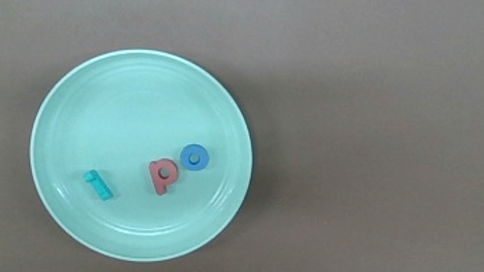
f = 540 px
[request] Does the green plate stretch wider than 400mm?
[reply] No.
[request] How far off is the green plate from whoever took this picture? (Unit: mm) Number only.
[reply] 493
